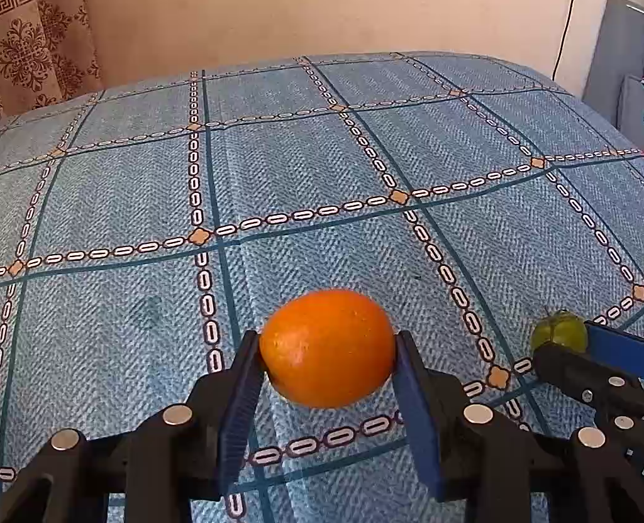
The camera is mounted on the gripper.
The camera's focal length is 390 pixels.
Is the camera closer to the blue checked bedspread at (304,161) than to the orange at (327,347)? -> no
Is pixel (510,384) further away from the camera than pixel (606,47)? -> no
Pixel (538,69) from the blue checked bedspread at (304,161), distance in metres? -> Looks like 1.297m.
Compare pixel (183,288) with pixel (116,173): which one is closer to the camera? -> Pixel (183,288) is the nearer one.
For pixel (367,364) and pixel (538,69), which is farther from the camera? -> Pixel (538,69) is further away.
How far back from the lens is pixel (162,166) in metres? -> Approximately 0.260m.
